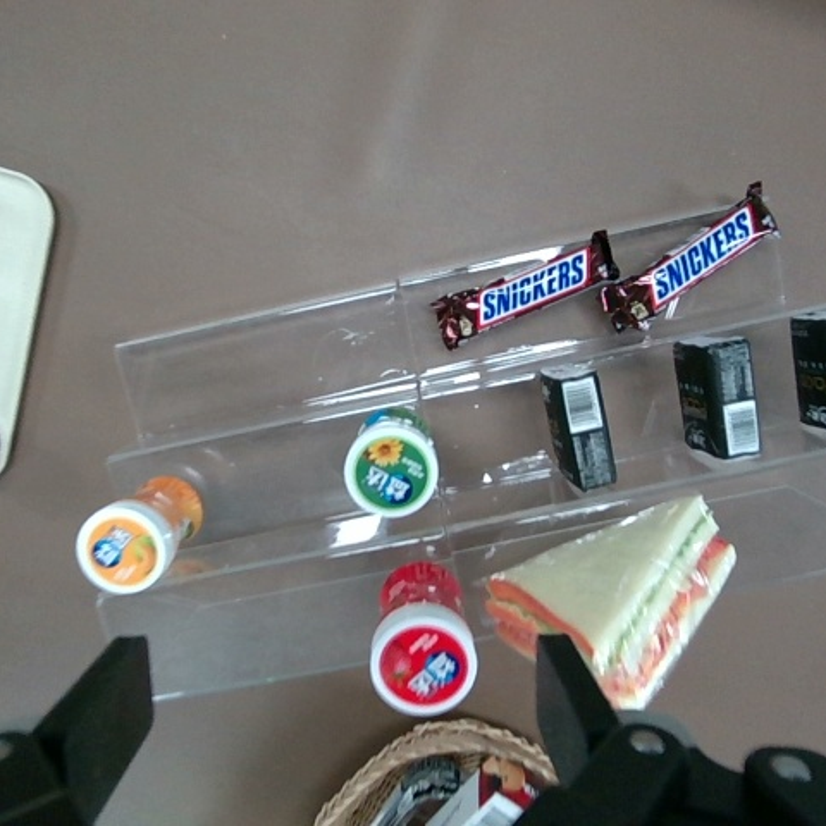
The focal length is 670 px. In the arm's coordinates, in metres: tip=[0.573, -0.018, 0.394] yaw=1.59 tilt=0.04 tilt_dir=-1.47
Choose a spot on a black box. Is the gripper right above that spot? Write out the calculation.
Black box: pixel (715, 370)
Spot straight below the gripper: (394, 452)
Gap right in the picture ~ 0.195 m
Gap up in the picture ~ 0.042 m
Picture right, in the arm's axes = (cos(yaw), sin(yaw)) = (cos(1.59), sin(1.59)) = (-0.019, 1.000)
Picture up, in the arm's axes = (-sin(yaw), cos(yaw)) = (-1.000, -0.019)
Move = gap right * picture right + gap up * picture up = 0.195 * (-0.019, 1.000) + 0.042 * (-1.000, -0.019) = (-0.046, 0.194) m
New position = tip + move = (0.573, -0.018) + (-0.046, 0.194) = (0.527, 0.176) m
Length of the move = sqrt((-0.046)**2 + 0.194**2) = 0.199 m
Lined up (within 0.02 m)? 0.199 >= 0.02, so no
